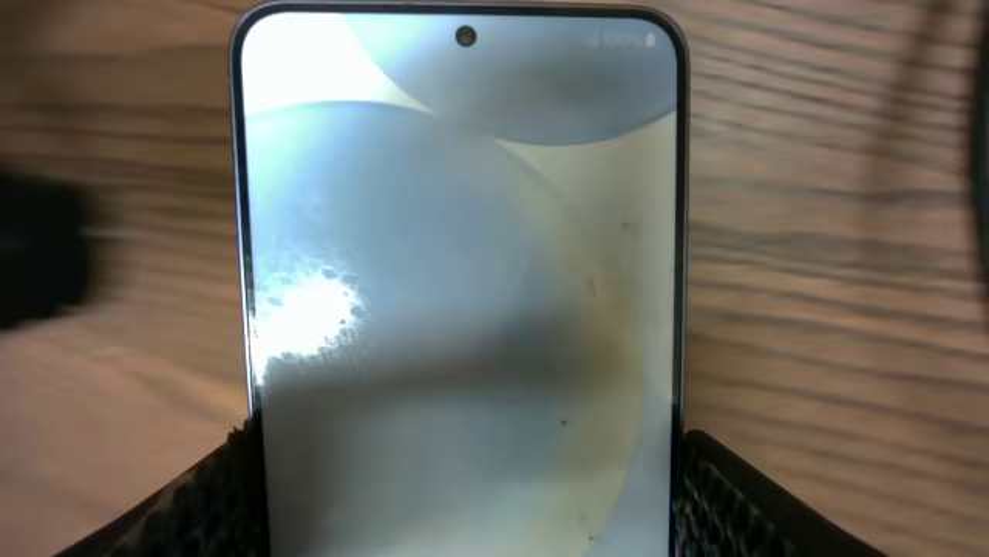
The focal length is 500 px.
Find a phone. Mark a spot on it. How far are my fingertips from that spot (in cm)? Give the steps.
Where the fingertips would meet: at (489, 461), depth ≈ 9.5 cm
Phone: at (461, 132), depth ≈ 8.3 cm
Ahead = object depth − fingertip depth = 8.3 − 9.5 = -1.2 cm
Right of the fingertips ≈ -0.5 cm
Down from the fingertips ≈ -5.9 cm
Straight-line distance = √(ahead² + right² + down²) = √((-1.2)² + (-0.5)² + (-5.9)²) = 6.0 cm
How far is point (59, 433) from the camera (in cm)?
19.9
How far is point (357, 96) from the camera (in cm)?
8.1
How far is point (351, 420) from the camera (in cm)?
8.6
